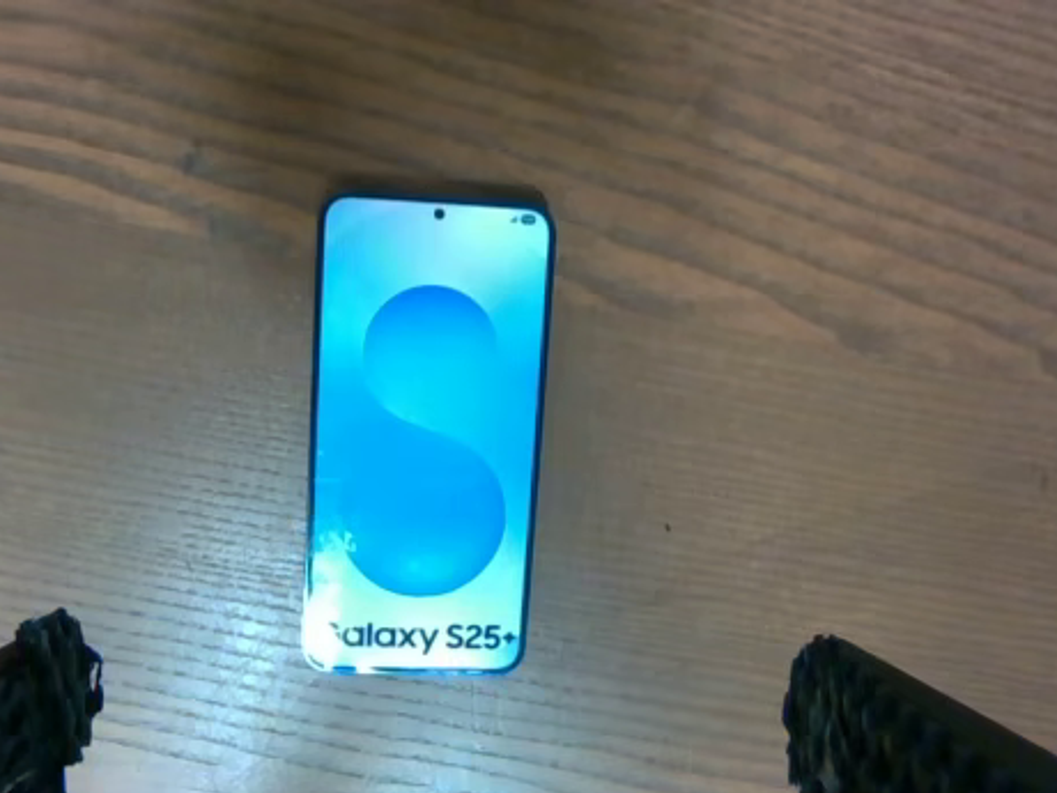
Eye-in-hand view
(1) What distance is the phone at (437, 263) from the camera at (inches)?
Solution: 9.3 inches or so.
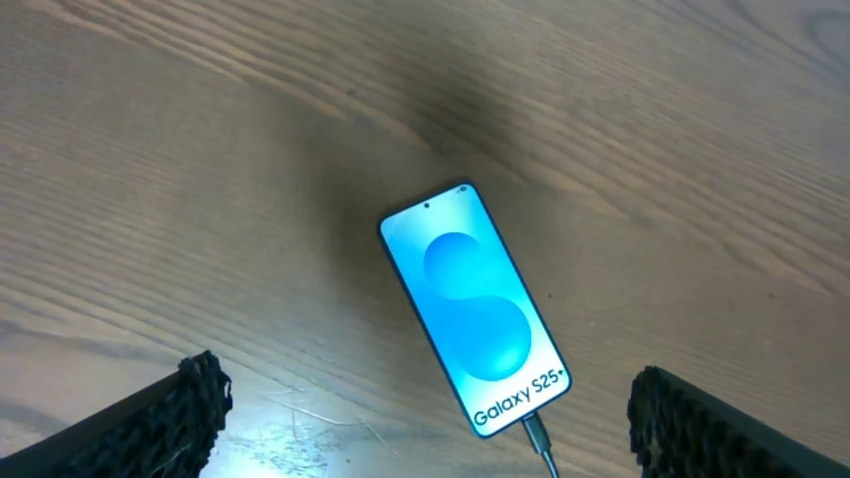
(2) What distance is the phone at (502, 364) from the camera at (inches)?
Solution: 11.0 inches or so.
